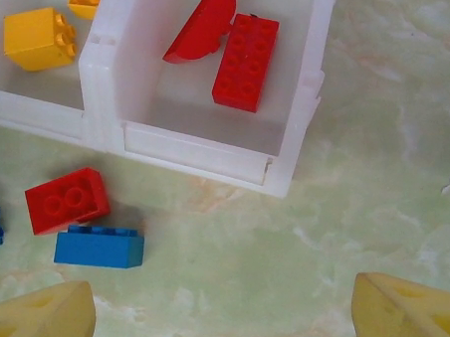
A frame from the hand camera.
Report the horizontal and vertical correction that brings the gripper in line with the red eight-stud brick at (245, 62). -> Correction is 19 mm to the right and 12 mm up.
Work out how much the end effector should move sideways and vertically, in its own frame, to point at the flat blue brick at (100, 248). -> The sideways and vertical offset from the gripper's axis to the flat blue brick at (100, 248) is 73 mm to the left and 87 mm down.
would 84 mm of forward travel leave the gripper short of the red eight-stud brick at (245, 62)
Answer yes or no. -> yes
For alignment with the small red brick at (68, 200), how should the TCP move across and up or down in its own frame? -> To line the gripper up with the small red brick at (68, 200) in its own frame, it should move 101 mm to the left and 72 mm down.
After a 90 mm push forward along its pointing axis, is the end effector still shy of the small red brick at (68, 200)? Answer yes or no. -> yes
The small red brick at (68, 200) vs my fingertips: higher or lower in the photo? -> In the photo, the small red brick at (68, 200) appears higher than the fingertips.
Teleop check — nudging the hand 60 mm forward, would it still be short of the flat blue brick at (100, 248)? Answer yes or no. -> yes
